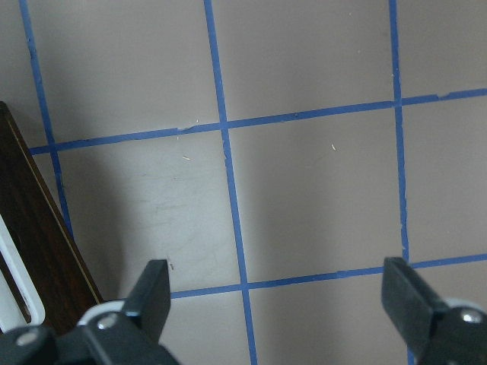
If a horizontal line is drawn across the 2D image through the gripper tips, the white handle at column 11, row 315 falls below it.
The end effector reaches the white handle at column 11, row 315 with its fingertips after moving 9.4 inches left, 4.8 inches down and 5.8 inches forward.
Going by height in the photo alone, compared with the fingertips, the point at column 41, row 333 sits lower.
